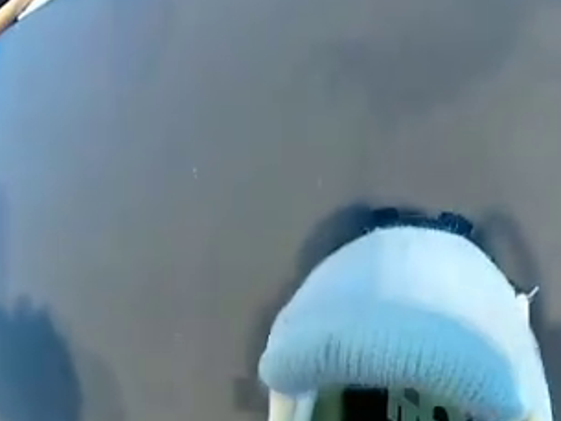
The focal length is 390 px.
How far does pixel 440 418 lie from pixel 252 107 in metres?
0.170

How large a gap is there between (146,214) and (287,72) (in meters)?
0.107

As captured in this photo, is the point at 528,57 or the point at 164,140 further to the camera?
the point at 164,140

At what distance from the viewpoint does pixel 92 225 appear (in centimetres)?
23.0

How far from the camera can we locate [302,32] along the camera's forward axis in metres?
0.206

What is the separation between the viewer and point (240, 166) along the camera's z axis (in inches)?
7.78

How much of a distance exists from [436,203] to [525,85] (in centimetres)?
7.8

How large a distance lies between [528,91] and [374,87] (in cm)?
7.6

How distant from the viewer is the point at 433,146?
16.6 cm

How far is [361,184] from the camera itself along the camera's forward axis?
17.3 cm

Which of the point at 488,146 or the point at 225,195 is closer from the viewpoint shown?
the point at 488,146

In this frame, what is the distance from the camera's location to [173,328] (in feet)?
0.633

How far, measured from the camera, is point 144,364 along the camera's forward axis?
0.644ft

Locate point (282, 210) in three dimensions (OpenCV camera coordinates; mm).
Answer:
(1, 0, 184)

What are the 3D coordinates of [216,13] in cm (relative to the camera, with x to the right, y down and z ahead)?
(-5.1, -13.0, 23.4)

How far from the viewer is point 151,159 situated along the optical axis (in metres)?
0.221

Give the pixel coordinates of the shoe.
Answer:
(400, 329)
